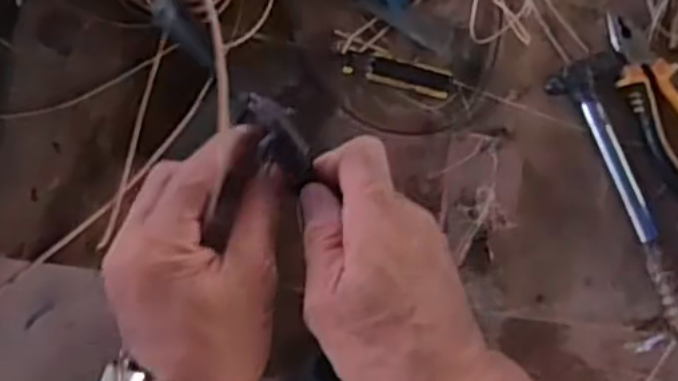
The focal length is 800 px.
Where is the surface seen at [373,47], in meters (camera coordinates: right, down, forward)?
(0.027, -0.113, 0.625)

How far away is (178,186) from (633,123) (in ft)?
1.308

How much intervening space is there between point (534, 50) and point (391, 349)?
359mm

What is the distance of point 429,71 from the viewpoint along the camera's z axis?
2.038ft

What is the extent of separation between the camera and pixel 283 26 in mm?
625

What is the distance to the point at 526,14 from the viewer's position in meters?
0.618

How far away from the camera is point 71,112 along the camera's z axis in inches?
24.15

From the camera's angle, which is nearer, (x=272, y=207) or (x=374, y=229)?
(x=374, y=229)

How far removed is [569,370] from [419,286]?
3.163 feet

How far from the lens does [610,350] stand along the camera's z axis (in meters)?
1.206

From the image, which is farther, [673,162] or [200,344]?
[673,162]

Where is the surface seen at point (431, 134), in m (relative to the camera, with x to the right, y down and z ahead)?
(0.075, -0.045, 0.638)

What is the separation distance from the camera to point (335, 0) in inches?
24.58

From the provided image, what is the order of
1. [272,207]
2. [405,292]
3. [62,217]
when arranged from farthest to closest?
[62,217] → [272,207] → [405,292]

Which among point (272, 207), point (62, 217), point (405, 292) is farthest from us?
point (62, 217)

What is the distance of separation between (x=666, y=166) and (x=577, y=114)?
82 millimetres

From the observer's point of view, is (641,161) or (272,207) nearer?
(272,207)

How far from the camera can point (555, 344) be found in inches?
49.40

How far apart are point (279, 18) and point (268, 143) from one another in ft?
0.813

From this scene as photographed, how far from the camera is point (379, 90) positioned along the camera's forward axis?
628mm

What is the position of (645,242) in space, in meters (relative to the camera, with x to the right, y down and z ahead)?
(0.237, 0.040, 0.614)

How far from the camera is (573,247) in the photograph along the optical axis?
632 mm

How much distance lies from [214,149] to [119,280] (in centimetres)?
7.5
